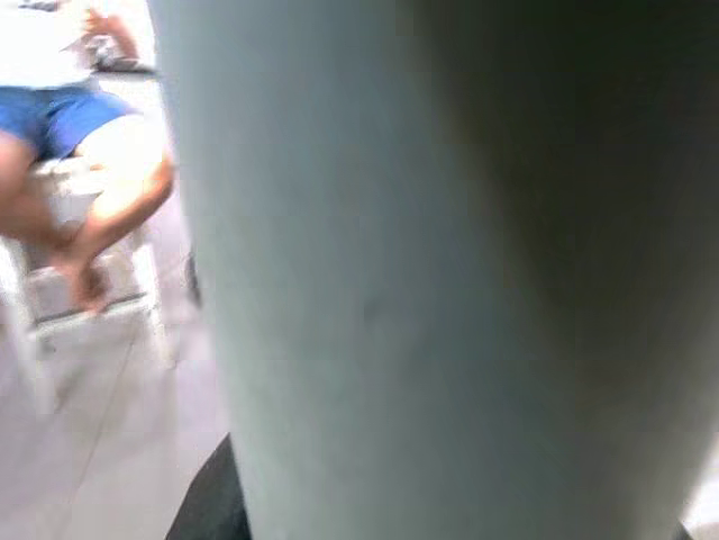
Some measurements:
| 3D dist the leg at pixel <428, 281> to the spot at <533, 473> | 0.04 meters |
| d(the spot at <293, 457>, the spot at <464, 284>) | 0.04 meters |
| the leg at pixel <428, 281> z distance from camera | 0.06 meters |
| range the spot at <366, 460> to the spot at <464, 510> | 0.02 meters |
